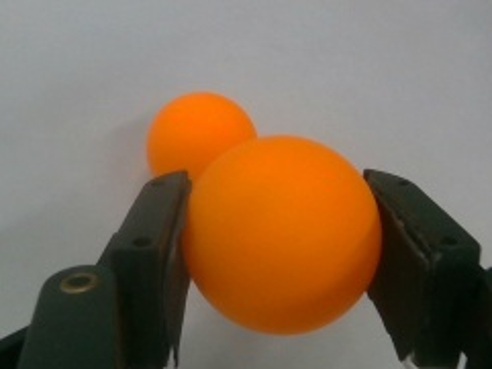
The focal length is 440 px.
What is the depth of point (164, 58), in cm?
20.9
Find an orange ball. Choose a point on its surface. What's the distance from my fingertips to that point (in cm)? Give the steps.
Where the fingertips would meet: at (270, 208), depth ~ 11.4 cm
Orange ball: at (280, 233), depth ~ 7.3 cm
Forward = object depth - fingertip depth = 7.3 - 11.4 = -4.1 cm
Right of the fingertips ~ -0.2 cm
Down from the fingertips ~ 0.1 cm
Straight-line distance = sqrt(forward**2 + right**2 + down**2) = sqrt((-4.1)**2 + (-0.2)**2 + 0.1**2) = 4.1 cm
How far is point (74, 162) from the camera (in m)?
0.171
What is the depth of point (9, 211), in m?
0.156
